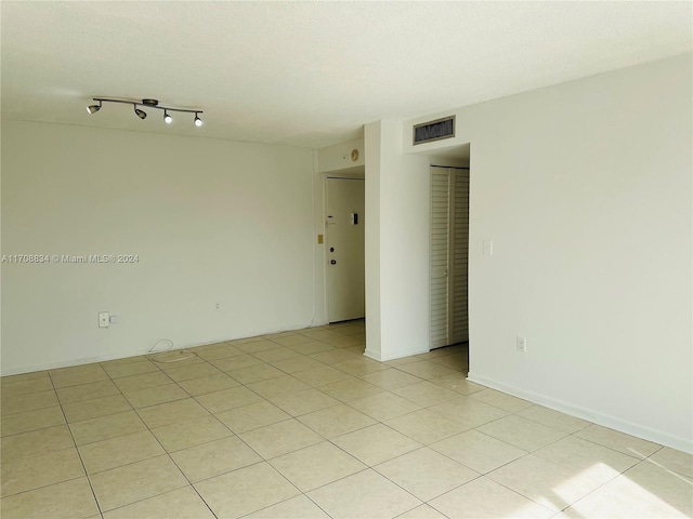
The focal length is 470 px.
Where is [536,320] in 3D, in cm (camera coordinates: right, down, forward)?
(147, 47, 363)

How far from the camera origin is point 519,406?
143 inches

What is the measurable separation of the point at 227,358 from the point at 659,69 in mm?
4431

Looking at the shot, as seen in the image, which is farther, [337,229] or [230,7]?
[337,229]

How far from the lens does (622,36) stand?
2549mm

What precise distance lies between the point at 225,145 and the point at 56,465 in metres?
3.81

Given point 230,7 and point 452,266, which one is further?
point 452,266

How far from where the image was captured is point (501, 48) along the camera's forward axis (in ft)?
8.94

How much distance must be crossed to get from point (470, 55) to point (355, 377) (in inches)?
112

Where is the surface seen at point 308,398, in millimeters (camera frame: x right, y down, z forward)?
(-315, 1139, 3836)

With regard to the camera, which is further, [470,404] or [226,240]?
[226,240]

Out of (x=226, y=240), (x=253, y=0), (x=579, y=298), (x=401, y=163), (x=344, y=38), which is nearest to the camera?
(x=253, y=0)

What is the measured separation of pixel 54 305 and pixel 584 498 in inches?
187

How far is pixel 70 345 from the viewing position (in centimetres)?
476

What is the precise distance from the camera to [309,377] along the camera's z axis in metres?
4.34

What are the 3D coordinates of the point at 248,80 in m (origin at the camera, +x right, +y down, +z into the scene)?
(-0.69, -1.26, 3.29)

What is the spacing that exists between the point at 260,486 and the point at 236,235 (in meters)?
3.63

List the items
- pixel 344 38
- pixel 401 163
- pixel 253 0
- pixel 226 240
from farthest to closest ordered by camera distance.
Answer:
pixel 226 240 → pixel 401 163 → pixel 344 38 → pixel 253 0

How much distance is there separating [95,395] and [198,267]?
6.20 ft

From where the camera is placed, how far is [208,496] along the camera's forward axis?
2.46 meters

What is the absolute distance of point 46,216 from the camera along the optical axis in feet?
15.0

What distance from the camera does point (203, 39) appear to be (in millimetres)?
2572

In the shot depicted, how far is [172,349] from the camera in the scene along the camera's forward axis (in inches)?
210
